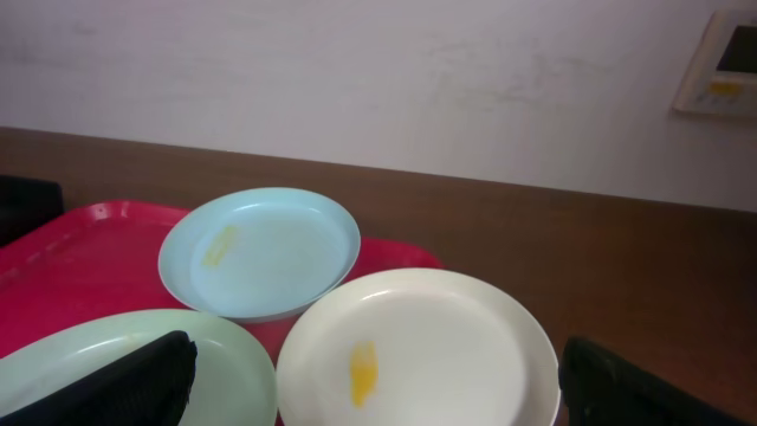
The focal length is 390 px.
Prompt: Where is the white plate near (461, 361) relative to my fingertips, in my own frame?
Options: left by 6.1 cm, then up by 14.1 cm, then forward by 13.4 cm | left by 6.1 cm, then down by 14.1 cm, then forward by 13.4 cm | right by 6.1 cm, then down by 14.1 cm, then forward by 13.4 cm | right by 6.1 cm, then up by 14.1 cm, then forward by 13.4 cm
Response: right by 6.1 cm, then down by 14.1 cm, then forward by 13.4 cm

